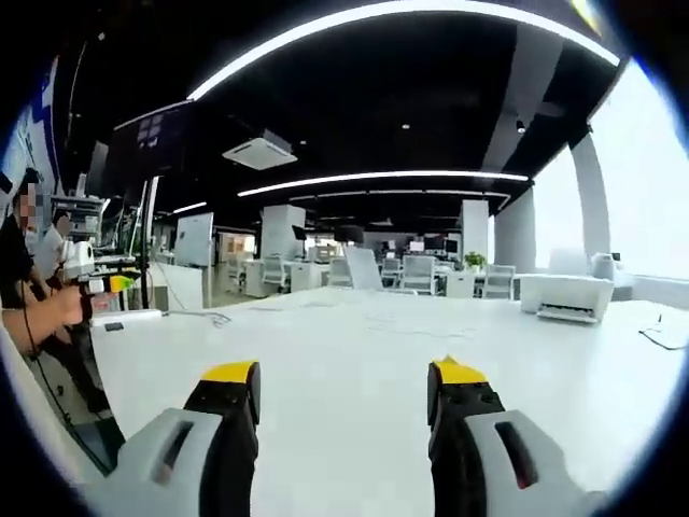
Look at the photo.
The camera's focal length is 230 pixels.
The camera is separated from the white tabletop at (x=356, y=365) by 0.35 metres.
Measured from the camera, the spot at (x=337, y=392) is 0.27 metres away.
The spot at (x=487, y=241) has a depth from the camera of 4.74 metres.
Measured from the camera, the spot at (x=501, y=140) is 2.41 metres away.
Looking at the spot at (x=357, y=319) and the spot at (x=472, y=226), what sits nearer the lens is the spot at (x=357, y=319).
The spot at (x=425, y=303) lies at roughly 0.92 metres from the camera.
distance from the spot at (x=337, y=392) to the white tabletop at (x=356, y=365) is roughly 0.09 metres
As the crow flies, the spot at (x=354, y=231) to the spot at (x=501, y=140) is 3.16 metres.
